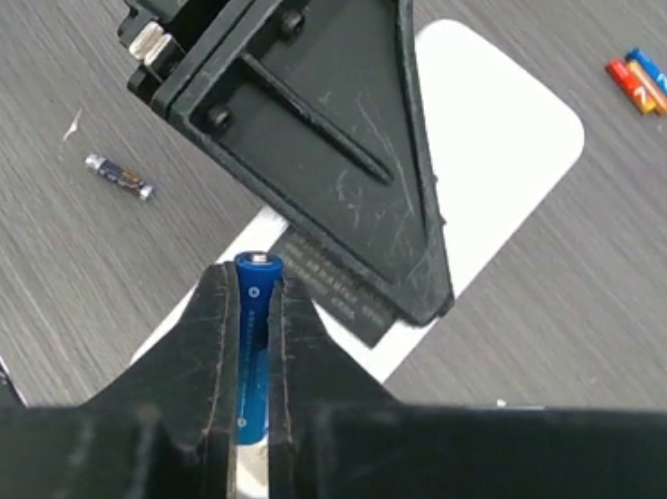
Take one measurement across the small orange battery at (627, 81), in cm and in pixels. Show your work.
Real size ≈ 4.3 cm
Opposite edges: (612, 62), (652, 111)
Apparent size = sqrt((652 - 612)^2 + (111 - 62)^2) = 63 px
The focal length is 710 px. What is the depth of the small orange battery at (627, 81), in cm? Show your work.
Depth = focal length * real size / apparent size = 710 * 4.3 / 63 = 48.5 cm
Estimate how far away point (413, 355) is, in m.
0.396
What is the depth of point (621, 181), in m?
0.461
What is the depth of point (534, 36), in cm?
49.7
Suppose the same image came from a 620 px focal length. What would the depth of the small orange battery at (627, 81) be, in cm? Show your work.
Depth = focal length * real size / apparent size = 620 * 4.3 / 63 = 42.3 cm
